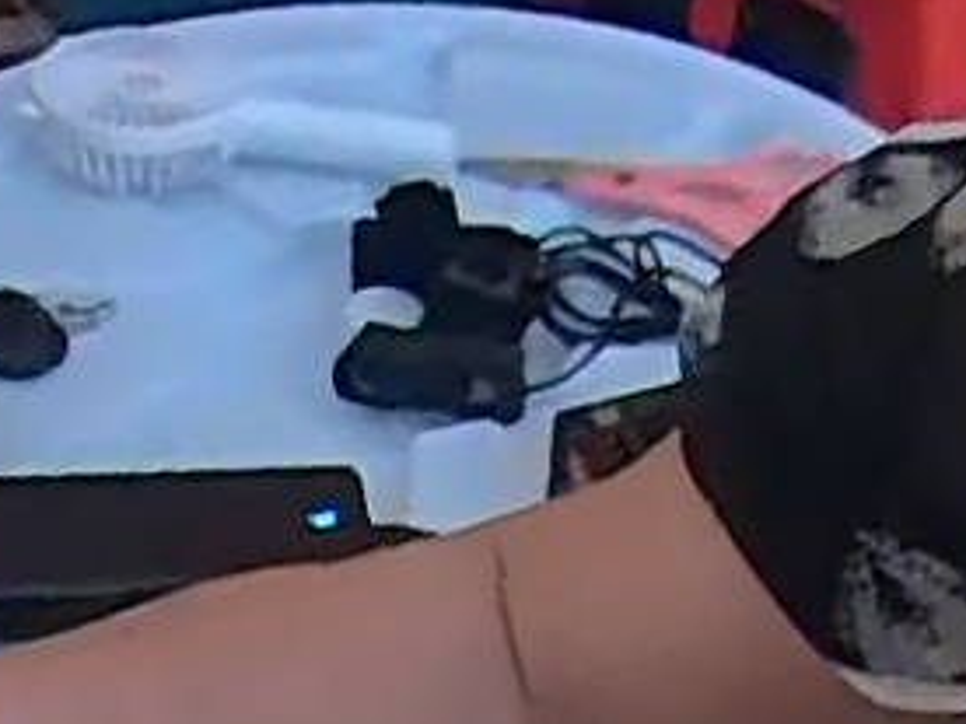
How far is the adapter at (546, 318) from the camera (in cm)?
84.0
